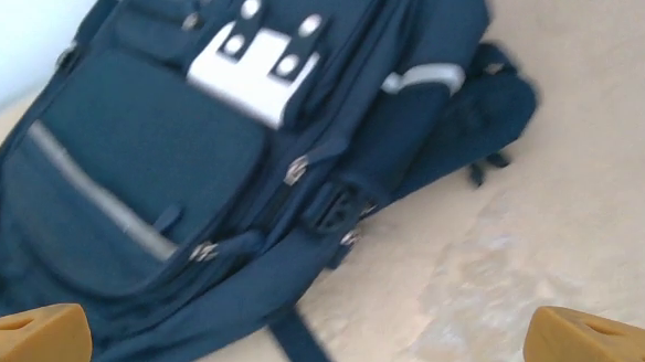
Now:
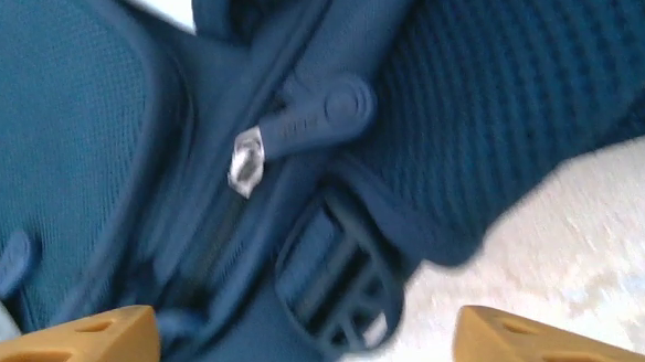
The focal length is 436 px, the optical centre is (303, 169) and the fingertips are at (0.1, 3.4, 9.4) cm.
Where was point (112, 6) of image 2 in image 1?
[242, 119]
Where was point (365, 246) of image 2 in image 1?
[342, 188]
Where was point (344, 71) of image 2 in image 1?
[338, 135]
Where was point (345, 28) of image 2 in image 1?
[340, 124]
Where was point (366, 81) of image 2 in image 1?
[346, 138]
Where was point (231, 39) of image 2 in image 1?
[293, 131]
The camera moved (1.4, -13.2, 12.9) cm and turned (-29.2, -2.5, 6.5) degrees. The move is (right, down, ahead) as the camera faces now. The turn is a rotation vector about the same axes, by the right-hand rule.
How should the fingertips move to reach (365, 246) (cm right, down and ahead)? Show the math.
Same point in image 1: (342, 188)
Lens distortion: small
Without the rotation = (342, 188) rotated by (29.2, 2.5, -6.5) degrees = (356, -57)
Shift in y = -57 - 246 = -303 px
Pixels from centre = -57 - 169 = -226 px
Depth = (focal length × move down - pixels from centre × move ahead) / shift = (436 × (-13.2) - (-226) × 12.9) / (-303) = (-5755.2 - (-2915.4)) / (-303) = -2839.8 / (-303) = 9.4 cm
Right of the camera = (x - centre x) × depth / focal length = (365 - 303) × 9.4 / 436 = 1.3 cm
Down from the camera = (y - centre y) × depth / focal length = (246 - 169) × 9.4 / 436 = 1.7 cm
From the fingertips = (right, down, depth) - fingertips = (1.3, 1.7, 9.4) - (0.1, 3.4, 9.4) = (1.2, -1.7, 0.0) cm
Between the fingers? maybe
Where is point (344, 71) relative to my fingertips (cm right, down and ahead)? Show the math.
Same point in image 1: (338, 135)
Lens distortion: small
Without the rotation = (338, 135) rotated by (29.2, 2.5, -6.5) degrees = (347, -128)
Shift in y = -128 - 71 = -199 px
Pixels from centre = -128 - 169 = -297 px
Depth = (focal length × move down - pixels from centre × move ahead) / shift = (436 × (-13.2) - (-297) × 12.9) / (-199) = (-5755.2 - (-3831.3)) / (-199) = -1923.9 / (-199) = 9.7 cm
Right of the camera = (x - centre x) × depth / focal length = (344 - 303) × 9.7 / 436 = 0.9 cm
Down from the camera = (y - centre y) × depth / focal length = (71 - 169) × 9.7 / 436 = -2.2 cm
From the fingertips = (right, down, depth) - fingertips = (0.9, -2.2, 9.7) - (0.1, 3.4, 9.4) = (0.8, -5.6, 0.3) cm
Between the fingers? no
